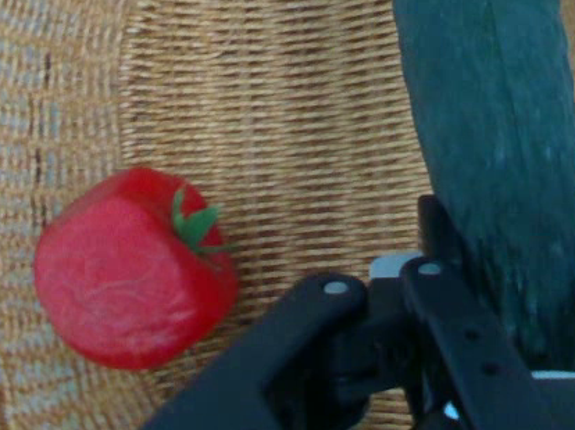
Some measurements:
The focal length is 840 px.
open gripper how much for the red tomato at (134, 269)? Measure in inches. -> About 2.9 in
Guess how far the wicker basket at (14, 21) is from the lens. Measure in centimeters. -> About 36.8 cm
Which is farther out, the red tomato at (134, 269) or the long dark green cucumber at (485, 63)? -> The red tomato
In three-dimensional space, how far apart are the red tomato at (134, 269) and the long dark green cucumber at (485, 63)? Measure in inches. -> About 7.6 in
